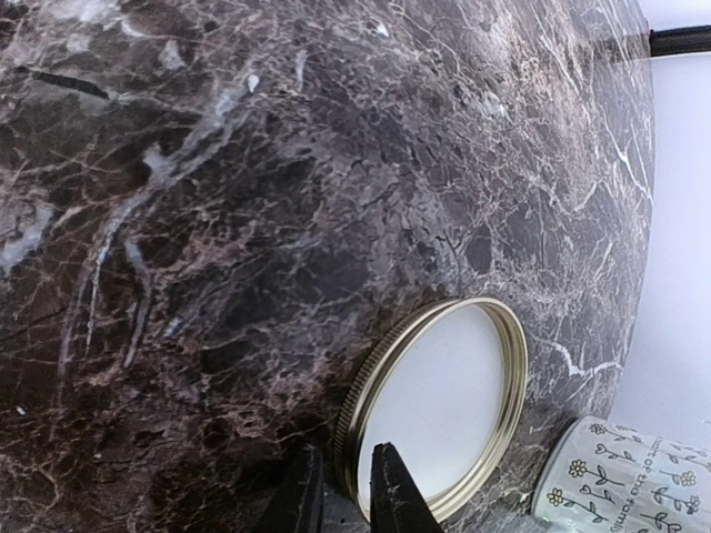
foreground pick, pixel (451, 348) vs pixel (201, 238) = pixel (201, 238)
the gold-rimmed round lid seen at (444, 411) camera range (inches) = 4.9
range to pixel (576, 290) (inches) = 7.2
